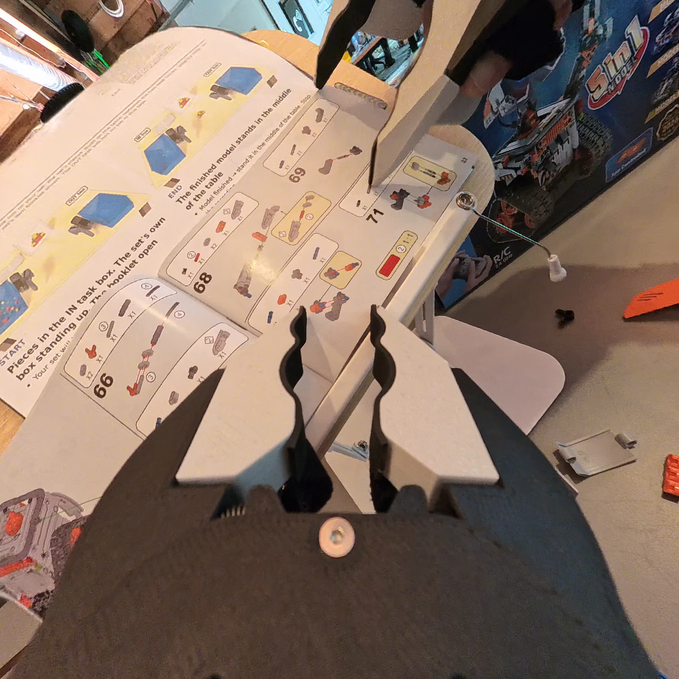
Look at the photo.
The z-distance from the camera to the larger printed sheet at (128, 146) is 193 mm.
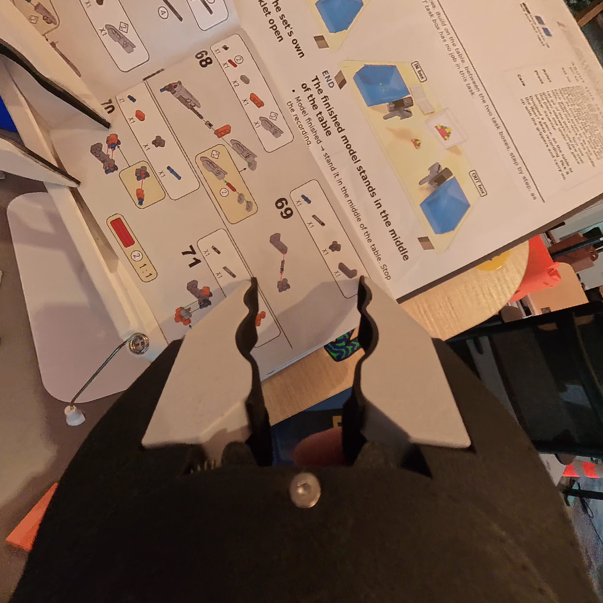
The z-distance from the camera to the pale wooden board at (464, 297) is 152 mm.
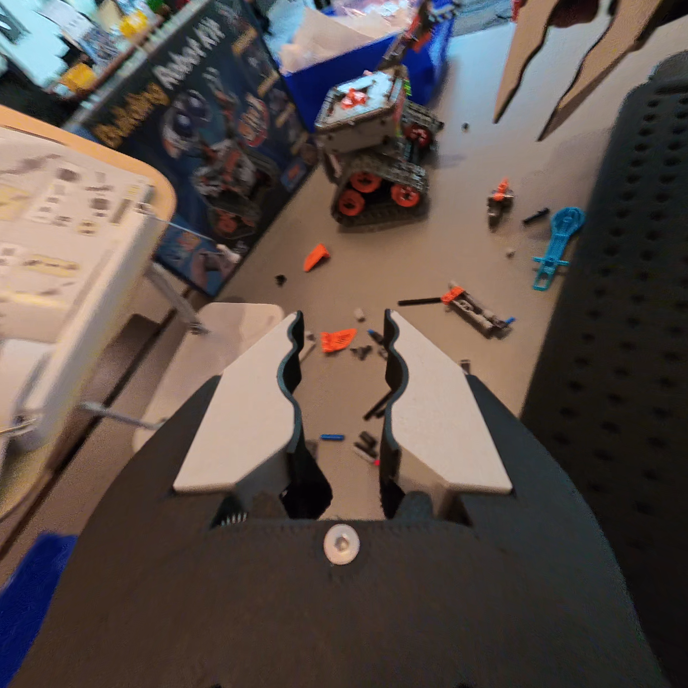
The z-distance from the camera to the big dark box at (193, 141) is 364 mm.
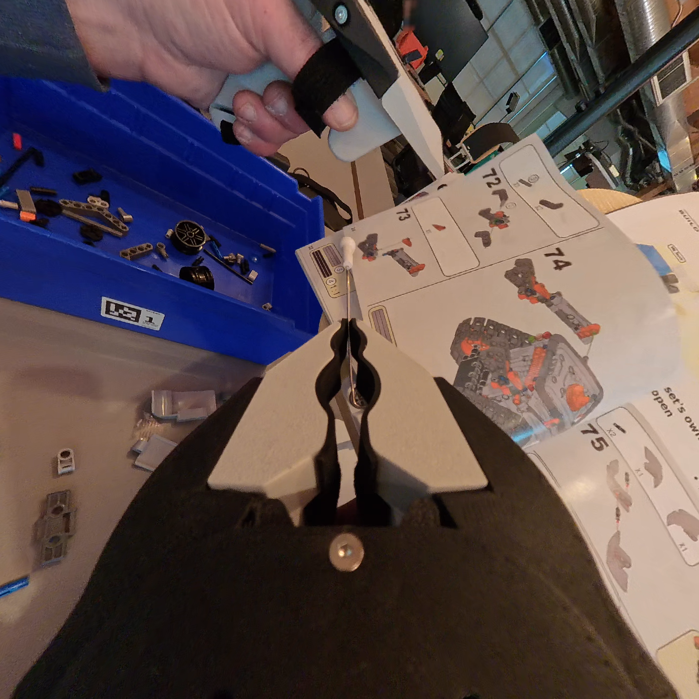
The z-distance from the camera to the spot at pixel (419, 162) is 2189 mm.
